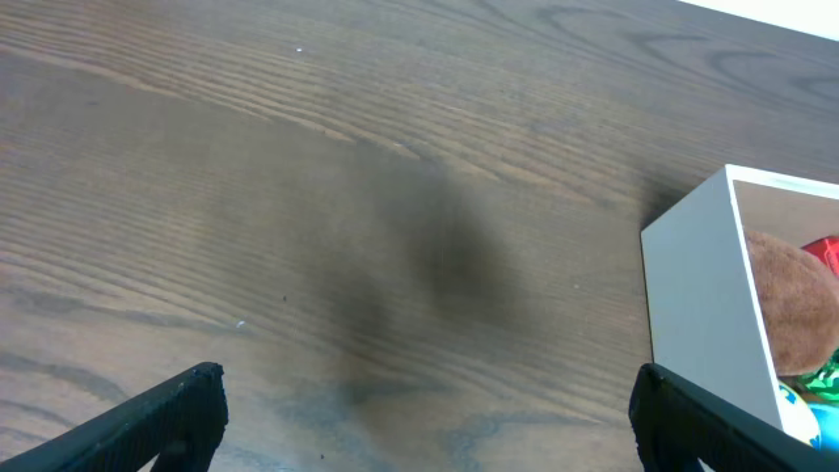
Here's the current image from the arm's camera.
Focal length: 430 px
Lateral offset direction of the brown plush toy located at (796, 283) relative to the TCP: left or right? Right
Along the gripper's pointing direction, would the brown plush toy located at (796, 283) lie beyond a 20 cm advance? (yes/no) No
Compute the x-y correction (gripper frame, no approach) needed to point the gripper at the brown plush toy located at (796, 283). Right 23.8 cm; down 7.3 cm
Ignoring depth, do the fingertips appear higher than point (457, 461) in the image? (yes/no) Yes
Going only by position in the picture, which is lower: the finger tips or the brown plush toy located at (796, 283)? The finger tips
